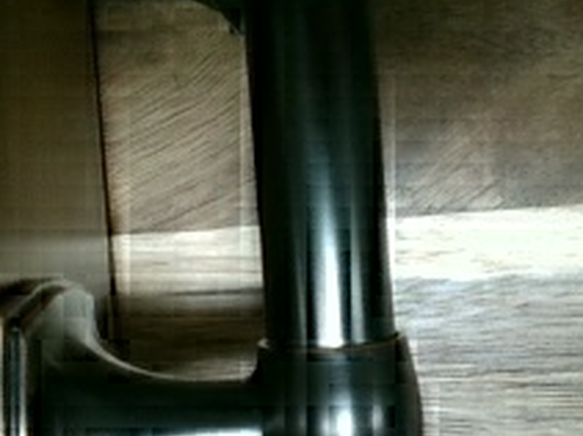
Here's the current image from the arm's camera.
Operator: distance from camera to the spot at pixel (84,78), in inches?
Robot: approx. 7 in
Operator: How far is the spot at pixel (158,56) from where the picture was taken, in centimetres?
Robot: approx. 20 cm
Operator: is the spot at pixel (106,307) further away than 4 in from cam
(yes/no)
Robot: yes
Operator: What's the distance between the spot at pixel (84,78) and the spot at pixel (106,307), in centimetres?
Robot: approx. 5 cm
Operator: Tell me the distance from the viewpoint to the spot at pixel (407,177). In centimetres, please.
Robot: approx. 20 cm
